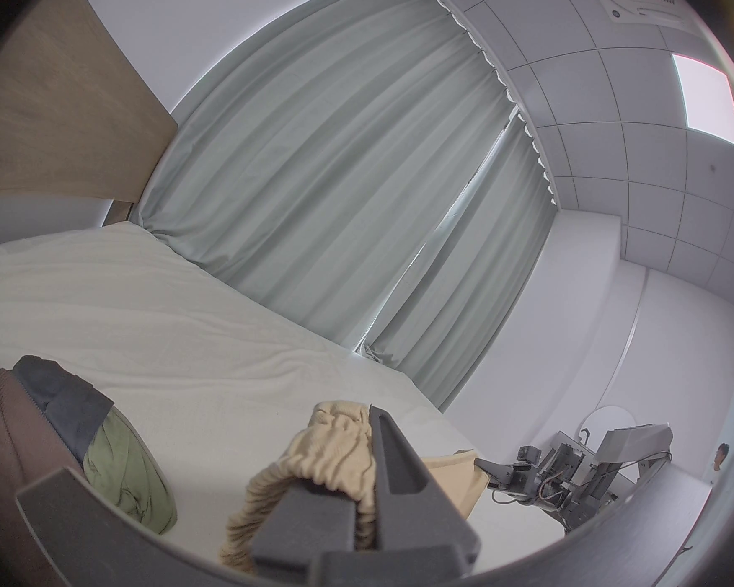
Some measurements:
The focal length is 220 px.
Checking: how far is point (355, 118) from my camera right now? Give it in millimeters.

Point (355, 118) sits about 919 mm away.

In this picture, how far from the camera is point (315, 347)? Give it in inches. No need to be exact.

Roughly 40 in.

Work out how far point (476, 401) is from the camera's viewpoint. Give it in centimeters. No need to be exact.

Around 189 cm.

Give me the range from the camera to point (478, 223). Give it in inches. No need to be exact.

I'd estimate 58 in.

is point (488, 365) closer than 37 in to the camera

no

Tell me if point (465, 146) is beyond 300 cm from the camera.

no

